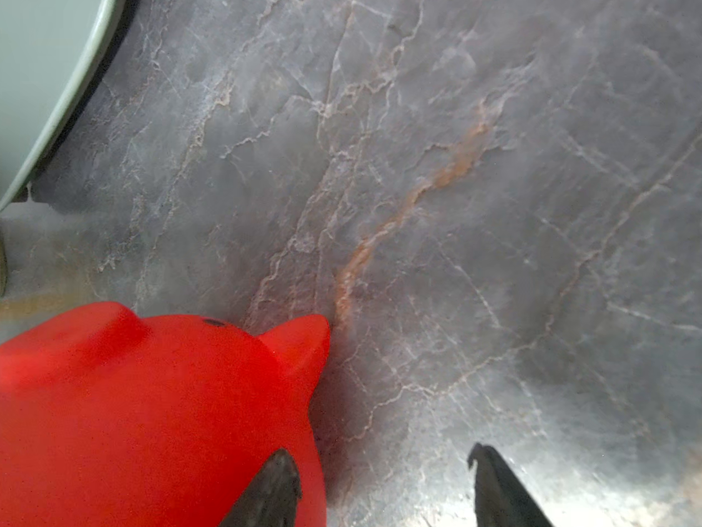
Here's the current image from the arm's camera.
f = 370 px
- Do I correct left or right to get aligned with the red piggy bank at x=76, y=482?
- Left.
- please estimate depth for the red piggy bank at x=76, y=482
A rough figure will do.
- 9 cm.
